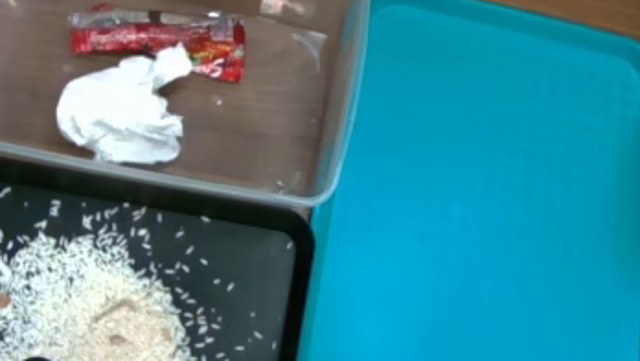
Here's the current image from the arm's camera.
1. Say the depth of the spot at 254,269.
~0.460m
2. What depth would a depth sensor at the camera report for the spot at 510,24?
~0.541m
3. What's the camera depth reading for the spot at 227,87?
~0.495m
